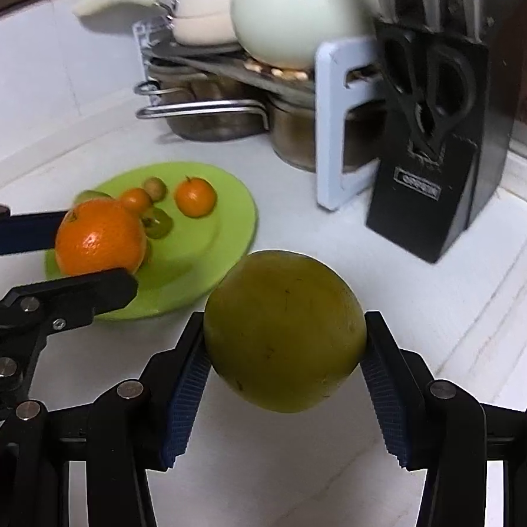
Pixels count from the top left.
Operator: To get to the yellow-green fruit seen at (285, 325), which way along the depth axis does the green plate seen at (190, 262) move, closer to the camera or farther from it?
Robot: closer
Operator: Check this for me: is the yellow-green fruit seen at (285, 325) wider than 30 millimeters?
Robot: yes
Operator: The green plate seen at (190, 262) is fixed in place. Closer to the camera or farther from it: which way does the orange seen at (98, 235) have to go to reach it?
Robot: farther
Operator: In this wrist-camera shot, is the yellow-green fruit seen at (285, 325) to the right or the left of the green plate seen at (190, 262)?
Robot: right
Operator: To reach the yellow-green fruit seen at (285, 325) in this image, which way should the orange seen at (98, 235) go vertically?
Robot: down
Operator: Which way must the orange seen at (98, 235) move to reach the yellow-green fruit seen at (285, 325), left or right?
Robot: right
